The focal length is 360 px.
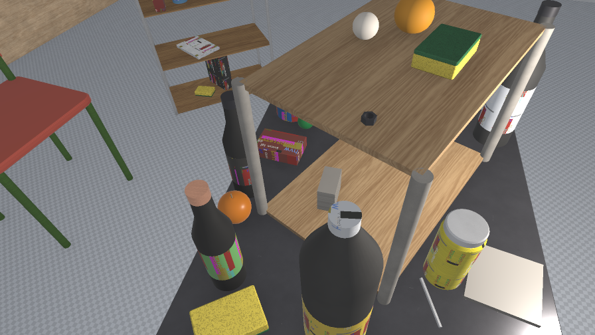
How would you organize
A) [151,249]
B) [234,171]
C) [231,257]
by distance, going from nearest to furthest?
[231,257]
[234,171]
[151,249]

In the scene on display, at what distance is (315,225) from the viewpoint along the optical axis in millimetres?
674

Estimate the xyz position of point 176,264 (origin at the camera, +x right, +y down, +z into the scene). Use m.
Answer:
(-0.457, 0.367, 1.369)

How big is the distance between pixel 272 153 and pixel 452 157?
0.39m

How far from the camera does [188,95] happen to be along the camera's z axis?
2113mm

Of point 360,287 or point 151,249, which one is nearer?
point 360,287

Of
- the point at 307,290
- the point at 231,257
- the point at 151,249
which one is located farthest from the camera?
the point at 151,249

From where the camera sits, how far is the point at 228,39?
6.545 feet

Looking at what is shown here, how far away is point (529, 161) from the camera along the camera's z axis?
1.66 metres

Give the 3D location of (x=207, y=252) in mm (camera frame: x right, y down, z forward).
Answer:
(-127, 120, 511)

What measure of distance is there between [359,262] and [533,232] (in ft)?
1.60

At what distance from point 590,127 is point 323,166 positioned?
174.1 centimetres

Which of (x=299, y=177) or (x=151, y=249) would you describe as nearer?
(x=299, y=177)

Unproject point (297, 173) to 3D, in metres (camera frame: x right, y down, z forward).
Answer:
(0.001, 0.014, 0.777)

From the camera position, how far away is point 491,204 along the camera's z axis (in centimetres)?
70.2

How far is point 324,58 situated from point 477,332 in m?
0.47

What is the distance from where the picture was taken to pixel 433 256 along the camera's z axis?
0.55m

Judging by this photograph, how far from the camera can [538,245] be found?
63.7cm

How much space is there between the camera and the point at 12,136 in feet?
3.96

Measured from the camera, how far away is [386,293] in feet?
1.79

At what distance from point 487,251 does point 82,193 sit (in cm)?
164.7

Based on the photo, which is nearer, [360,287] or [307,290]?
[360,287]

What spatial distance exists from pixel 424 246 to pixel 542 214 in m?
1.11
